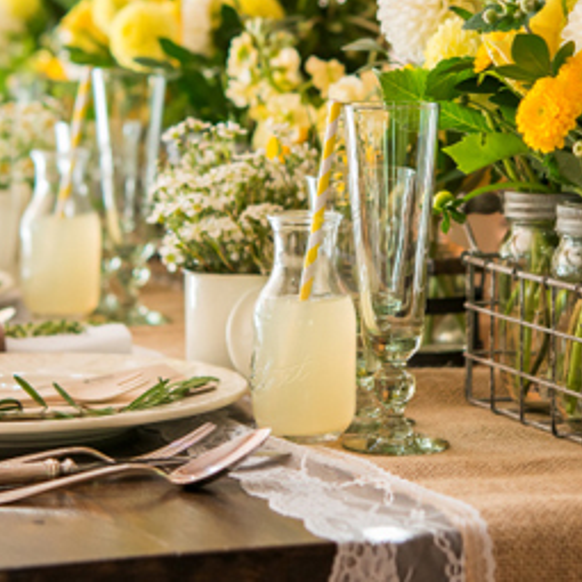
[request] What depth does the camera see the tall stemmed glass at (391, 254) at (m)? A rough figure will do. Digits only.
[reply] 1.4
[request] Is the gap between the camera and the silver fork at (23, 469) smaller than 2.7 m?
[reply] yep
[request] What's the depth to point (199, 67) (m)? A rough figure will do. Digits only.
[reply] 2.0
[request] Can you tell how far point (530, 217) is from the camera (m)? A rough figure will do. Digits only.
[reply] 1.4
[request] Estimate the camera's range to point (322, 320). [m] A rough figure will do. Digits only.
[reply] 1.4
[request] So how far away from us is point (208, 297) in this picture (m)? A rough figure will do. Digits only.
[reply] 1.6
